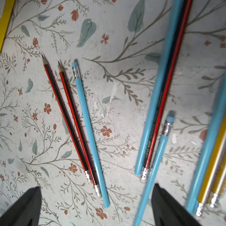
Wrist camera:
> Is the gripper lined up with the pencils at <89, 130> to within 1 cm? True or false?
false
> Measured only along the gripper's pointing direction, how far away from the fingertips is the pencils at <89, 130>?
10.4 cm
